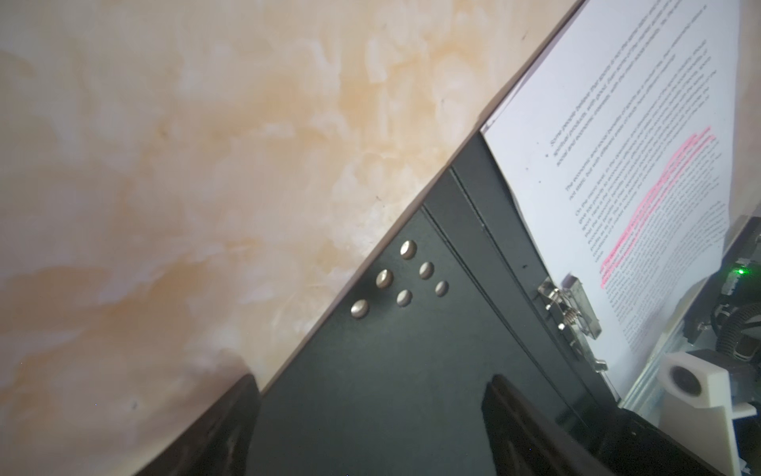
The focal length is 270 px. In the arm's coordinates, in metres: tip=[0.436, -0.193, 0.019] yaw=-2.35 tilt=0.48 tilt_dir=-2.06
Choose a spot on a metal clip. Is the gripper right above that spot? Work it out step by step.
Metal clip: at (569, 306)
Going straight down, the gripper lands at: (358, 373)
Offset right in the image ≈ 0.146 m
Offset up in the image ≈ -0.014 m (measured in the arm's xy plane; from this camera angle, the point appears above the landing spot)
Image right, in the arm's axes = (cos(yaw), sin(yaw)) = (cos(-2.35), sin(-2.35)) = (-0.703, -0.711)
Image up, in the arm's axes = (-sin(yaw), cos(yaw)) = (0.711, -0.703)
Move = offset right × image right + offset up × image up = 0.146 × (-0.703, -0.711) + (-0.014) × (0.711, -0.703) = (-0.113, -0.094) m
Target = tip + move = (0.436, -0.193) + (-0.113, -0.094) = (0.323, -0.287) m
Distance to move = √((-0.113)² + (-0.094)²) = 0.147 m
Lined up (within 0.02 m)? 0.147 ≥ 0.02, so no
